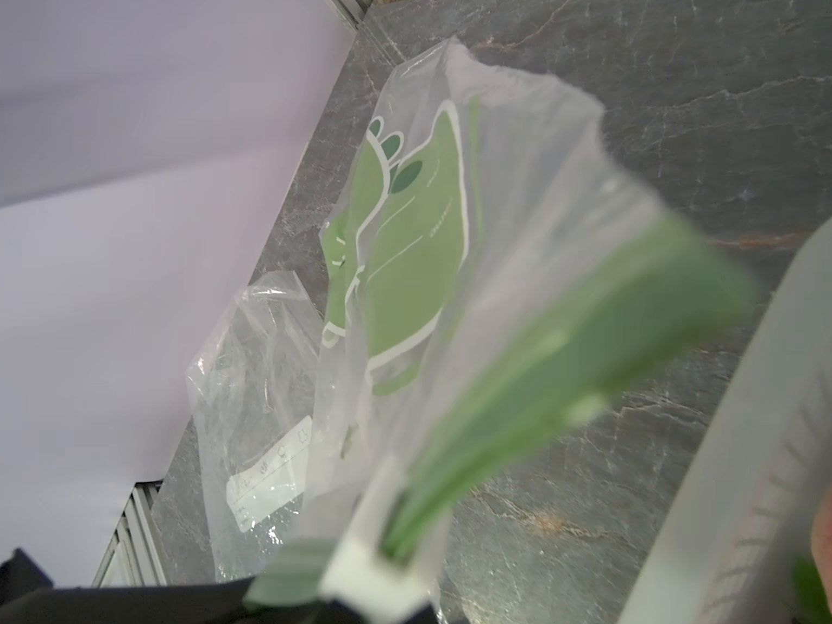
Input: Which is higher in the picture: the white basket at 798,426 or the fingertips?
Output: the white basket at 798,426
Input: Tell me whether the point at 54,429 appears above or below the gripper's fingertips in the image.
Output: above
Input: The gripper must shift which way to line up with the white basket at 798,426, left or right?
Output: right
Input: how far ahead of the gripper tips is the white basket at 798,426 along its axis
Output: 14 mm
